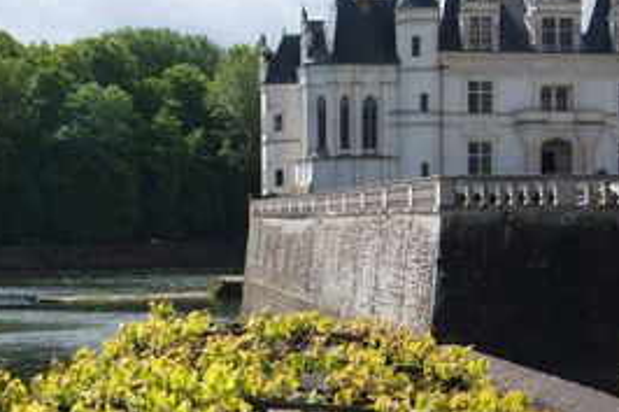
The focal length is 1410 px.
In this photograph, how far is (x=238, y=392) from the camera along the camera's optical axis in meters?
9.56

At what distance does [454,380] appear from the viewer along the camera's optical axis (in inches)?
421

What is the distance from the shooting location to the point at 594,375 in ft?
86.7

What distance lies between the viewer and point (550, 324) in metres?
26.7

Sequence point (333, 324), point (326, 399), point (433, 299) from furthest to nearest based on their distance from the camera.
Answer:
1. point (433, 299)
2. point (333, 324)
3. point (326, 399)

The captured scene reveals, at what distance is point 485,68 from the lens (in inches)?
2152

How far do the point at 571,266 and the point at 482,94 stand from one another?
2822 cm

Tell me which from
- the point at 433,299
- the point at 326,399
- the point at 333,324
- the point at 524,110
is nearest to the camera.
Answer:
the point at 326,399

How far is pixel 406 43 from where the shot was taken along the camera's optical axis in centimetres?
5414

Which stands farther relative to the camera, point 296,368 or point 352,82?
point 352,82

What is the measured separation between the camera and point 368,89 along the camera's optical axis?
54697mm

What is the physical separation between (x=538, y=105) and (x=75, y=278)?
103 ft

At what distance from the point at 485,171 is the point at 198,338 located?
41798 millimetres

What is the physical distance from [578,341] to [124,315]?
2685 centimetres

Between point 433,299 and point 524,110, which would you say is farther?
point 524,110

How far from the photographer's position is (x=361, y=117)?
5477 centimetres

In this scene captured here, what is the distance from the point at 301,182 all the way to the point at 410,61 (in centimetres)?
712

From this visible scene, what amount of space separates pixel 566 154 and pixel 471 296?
2946cm

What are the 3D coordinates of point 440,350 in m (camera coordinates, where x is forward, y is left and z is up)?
(12.15, -1.12, -1.23)

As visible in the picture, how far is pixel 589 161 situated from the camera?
54.7 metres

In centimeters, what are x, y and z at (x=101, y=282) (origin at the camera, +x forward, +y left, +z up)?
(7111, 1056, -389)

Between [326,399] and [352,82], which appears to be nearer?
[326,399]

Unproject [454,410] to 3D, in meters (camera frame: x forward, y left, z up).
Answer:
(8.65, -0.88, -1.25)
